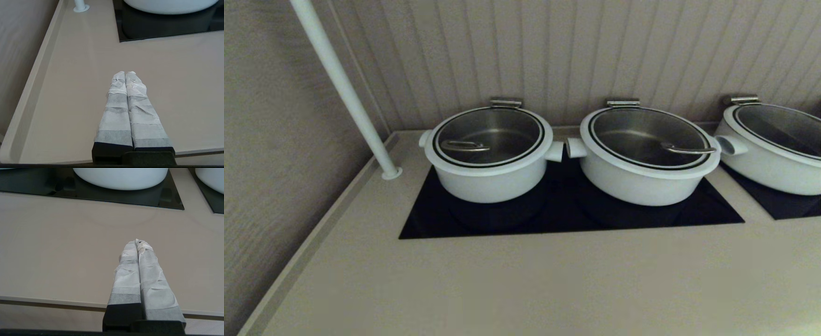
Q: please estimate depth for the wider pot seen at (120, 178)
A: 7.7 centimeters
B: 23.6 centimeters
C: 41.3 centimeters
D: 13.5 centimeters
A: C
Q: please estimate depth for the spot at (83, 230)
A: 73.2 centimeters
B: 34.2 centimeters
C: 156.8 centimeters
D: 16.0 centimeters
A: B
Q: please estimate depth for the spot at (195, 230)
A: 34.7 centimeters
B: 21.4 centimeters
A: A
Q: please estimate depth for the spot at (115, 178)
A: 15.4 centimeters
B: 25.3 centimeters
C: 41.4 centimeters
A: C
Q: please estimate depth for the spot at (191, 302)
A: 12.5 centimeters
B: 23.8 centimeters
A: B
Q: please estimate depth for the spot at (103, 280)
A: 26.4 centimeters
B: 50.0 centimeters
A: A
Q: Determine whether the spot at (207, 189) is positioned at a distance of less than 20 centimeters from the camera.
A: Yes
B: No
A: B
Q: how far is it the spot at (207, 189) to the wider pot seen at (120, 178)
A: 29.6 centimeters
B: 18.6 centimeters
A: A
